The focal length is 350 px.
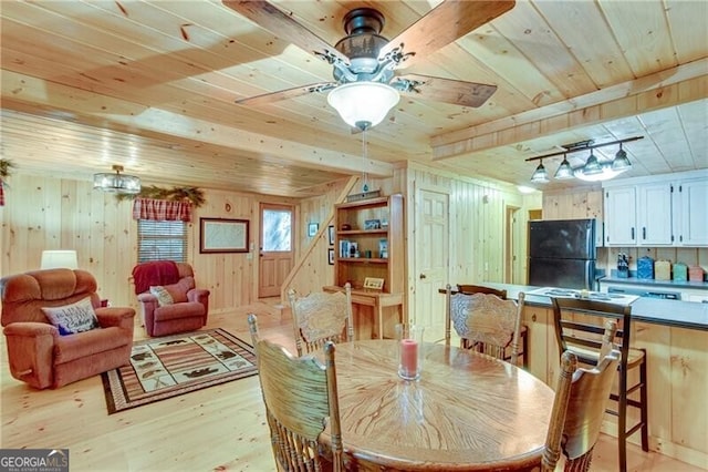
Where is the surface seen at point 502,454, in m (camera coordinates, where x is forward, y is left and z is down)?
(0.99, -0.42, 0.62)

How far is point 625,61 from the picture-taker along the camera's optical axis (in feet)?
6.06

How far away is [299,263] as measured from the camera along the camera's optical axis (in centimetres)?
508

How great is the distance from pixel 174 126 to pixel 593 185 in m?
5.49

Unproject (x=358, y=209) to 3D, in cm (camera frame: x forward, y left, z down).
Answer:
(460, -7, -35)

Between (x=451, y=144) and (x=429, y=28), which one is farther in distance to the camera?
(x=451, y=144)

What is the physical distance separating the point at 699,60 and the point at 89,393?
192 inches

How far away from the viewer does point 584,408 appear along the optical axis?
0.87 metres

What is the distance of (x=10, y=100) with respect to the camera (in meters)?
2.05

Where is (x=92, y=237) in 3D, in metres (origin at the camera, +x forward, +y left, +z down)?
(5.32, 4.02, 0.03)

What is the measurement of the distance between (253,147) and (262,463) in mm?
2366

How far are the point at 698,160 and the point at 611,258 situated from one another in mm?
1746

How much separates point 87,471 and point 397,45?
9.11ft

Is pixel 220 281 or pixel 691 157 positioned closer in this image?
pixel 691 157

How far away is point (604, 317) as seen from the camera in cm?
234

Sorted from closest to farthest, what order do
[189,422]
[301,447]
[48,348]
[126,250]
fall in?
[301,447] → [189,422] → [48,348] → [126,250]

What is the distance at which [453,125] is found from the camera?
9.60 ft

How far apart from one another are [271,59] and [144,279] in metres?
4.66

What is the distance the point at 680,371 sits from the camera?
216cm

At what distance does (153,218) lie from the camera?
5.69m

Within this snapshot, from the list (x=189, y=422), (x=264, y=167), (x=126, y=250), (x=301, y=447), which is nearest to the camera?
(x=301, y=447)

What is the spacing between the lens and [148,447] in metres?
2.27

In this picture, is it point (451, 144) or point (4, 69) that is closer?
point (4, 69)
